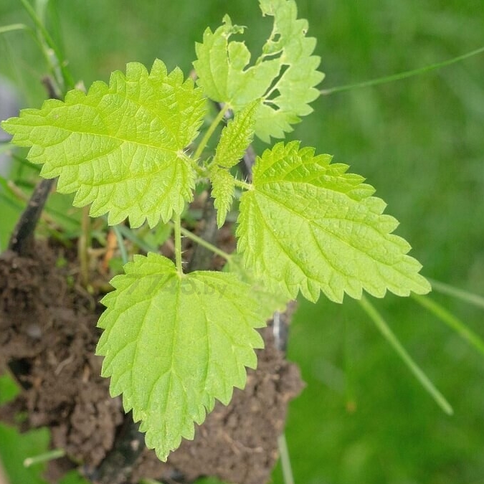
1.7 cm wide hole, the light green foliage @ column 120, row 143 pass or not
No

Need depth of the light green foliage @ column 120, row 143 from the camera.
Around 34.1 cm

